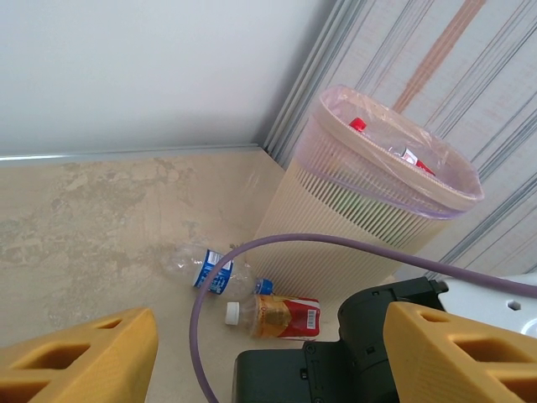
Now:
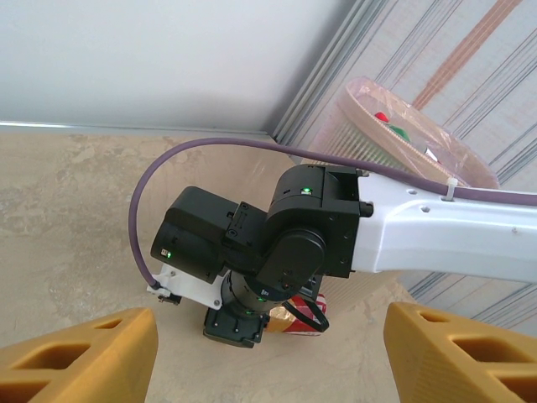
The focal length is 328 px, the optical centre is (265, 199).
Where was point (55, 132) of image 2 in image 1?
[49, 162]
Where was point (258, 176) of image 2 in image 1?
[250, 188]
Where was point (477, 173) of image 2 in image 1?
[458, 168]
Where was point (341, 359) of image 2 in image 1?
hidden
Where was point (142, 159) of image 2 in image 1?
[134, 181]
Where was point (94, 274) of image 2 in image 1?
[92, 297]
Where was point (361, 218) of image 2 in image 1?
moved
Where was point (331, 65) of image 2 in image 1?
[313, 75]
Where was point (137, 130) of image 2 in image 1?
[128, 154]
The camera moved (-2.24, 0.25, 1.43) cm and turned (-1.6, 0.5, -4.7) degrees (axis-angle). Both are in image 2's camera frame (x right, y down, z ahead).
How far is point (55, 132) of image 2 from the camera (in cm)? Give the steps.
Match in image 1: (49, 162)
Lens distortion: small
Without the rotation = (49, 162) rotated by (1.6, -0.5, 4.7) degrees = (48, 135)
Shift in x = 48 - 55 = -7 px, too small to triangulate
Estimated depth: about 53.0 cm
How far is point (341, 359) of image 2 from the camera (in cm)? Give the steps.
Match in image 1: hidden, so can't triangulate
Estimated depth: about 48.8 cm
